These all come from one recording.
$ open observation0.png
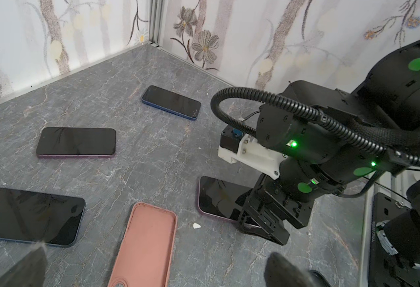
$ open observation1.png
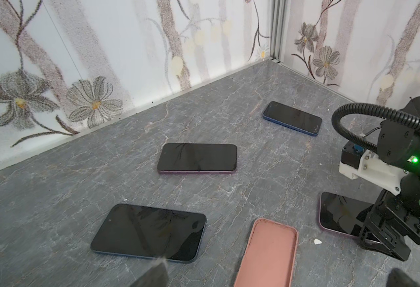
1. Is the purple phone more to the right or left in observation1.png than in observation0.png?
right
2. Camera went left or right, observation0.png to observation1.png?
left
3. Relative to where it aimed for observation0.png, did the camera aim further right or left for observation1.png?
left
